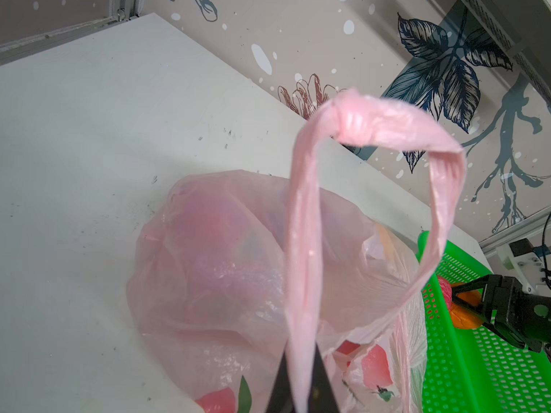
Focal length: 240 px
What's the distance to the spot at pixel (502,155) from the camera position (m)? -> 0.616 meters, roughly.
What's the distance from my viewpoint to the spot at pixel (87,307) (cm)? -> Approximately 21.4 centimeters.
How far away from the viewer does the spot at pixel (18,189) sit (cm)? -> About 23.9 centimeters.
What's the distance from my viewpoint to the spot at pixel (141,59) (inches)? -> Maybe 16.7 inches.
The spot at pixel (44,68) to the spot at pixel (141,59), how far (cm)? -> Approximately 13.7 centimeters.
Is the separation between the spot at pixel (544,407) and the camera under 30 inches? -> Yes
